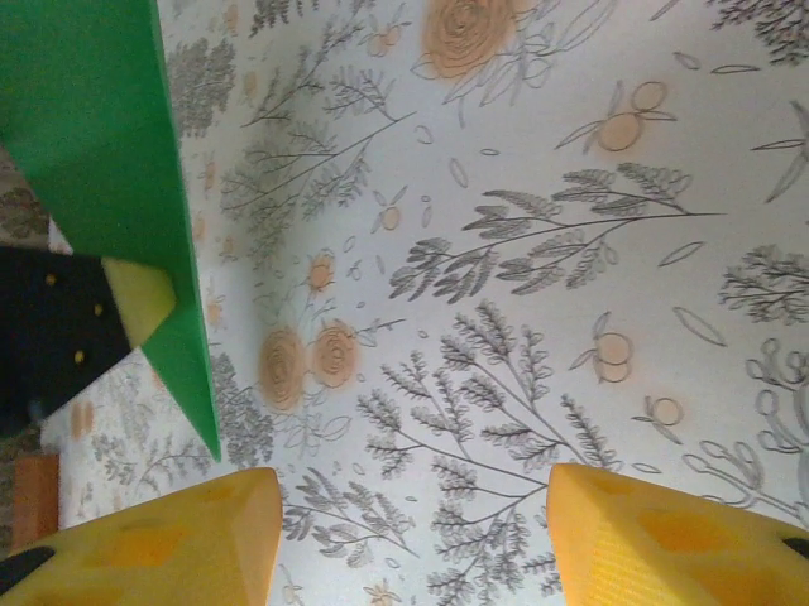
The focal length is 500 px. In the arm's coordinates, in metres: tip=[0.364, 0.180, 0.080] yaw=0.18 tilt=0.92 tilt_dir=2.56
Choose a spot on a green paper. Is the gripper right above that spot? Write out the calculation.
Green paper: at (85, 110)
Spot straight below the gripper: (572, 449)
Gap right in the picture: about -0.127 m
Gap up in the picture: about 0.117 m
Picture right, in the arm's axes = (cos(yaw), sin(yaw)) = (cos(0.18), sin(0.18)) = (0.984, 0.179)
Picture up, in the arm's axes = (-sin(yaw), cos(yaw)) = (-0.179, 0.984)
Move = gap right * picture right + gap up * picture up = -0.127 * (0.984, 0.179) + 0.117 * (-0.179, 0.984) = (-0.146, 0.092) m
Target = tip + move = (0.364, 0.180) + (-0.146, 0.092) = (0.218, 0.272) m
Distance to move = sqrt((-0.146)^2 + 0.092^2) = 0.173 m
Lined up (within 0.02 m)? 0.173 >= 0.02, so no
